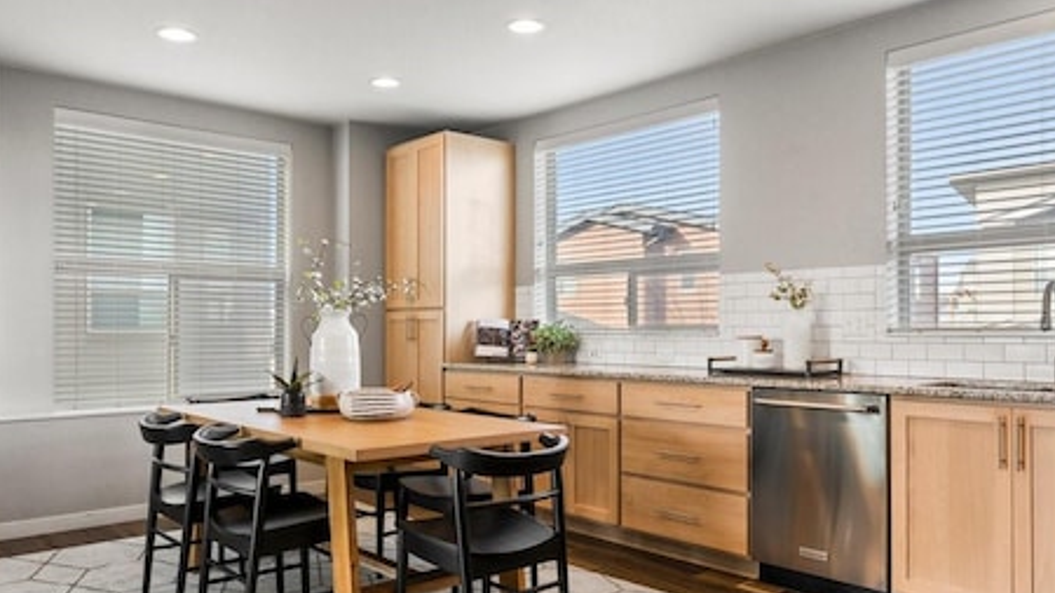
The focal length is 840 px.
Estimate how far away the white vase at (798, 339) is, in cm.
410.9
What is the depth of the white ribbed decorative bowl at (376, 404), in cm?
335.4
